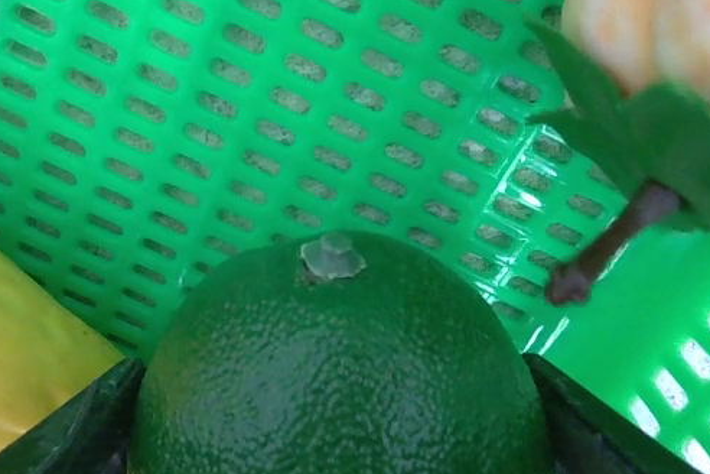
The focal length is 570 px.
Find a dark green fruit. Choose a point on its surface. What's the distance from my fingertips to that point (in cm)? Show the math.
Where the fingertips would meet: at (332, 388), depth ≈ 9.5 cm
Dark green fruit: at (332, 383), depth ≈ 6.5 cm
Ahead = object depth − fingertip depth = 6.5 − 9.5 = -3.0 cm
Right of the fingertips ≈ -0.1 cm
Down from the fingertips ≈ -1.1 cm
Straight-line distance = √(ahead² + right² + down²) = √((-3.0)² + (-0.1)² + (-1.1)²) = 3.2 cm
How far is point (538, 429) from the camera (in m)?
0.075
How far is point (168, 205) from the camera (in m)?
0.132
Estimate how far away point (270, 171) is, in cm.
12.6
